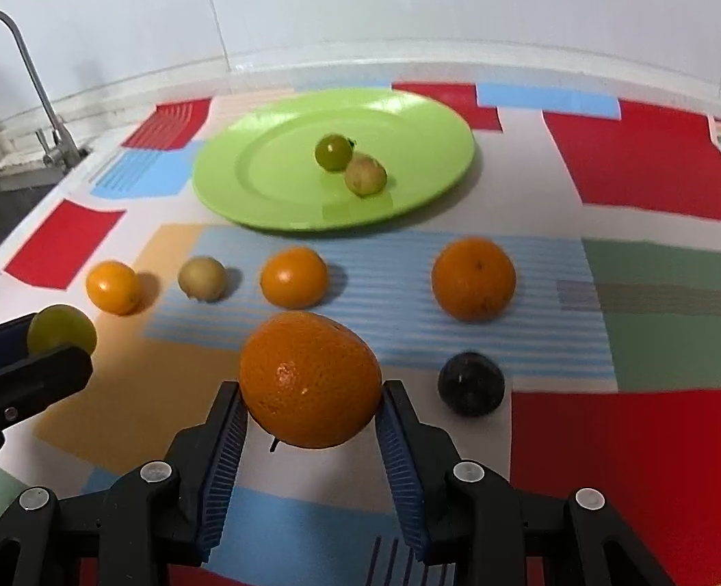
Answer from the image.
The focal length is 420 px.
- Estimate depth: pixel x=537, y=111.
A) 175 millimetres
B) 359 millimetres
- B
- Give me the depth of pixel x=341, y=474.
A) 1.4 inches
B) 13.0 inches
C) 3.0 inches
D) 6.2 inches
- D
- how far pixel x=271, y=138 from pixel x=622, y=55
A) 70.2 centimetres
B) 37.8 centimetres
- B
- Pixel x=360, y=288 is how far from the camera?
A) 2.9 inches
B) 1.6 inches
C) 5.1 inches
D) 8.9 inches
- D
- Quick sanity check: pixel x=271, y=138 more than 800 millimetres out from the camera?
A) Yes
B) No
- B
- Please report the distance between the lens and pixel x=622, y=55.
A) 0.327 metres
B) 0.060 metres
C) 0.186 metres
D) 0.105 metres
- A
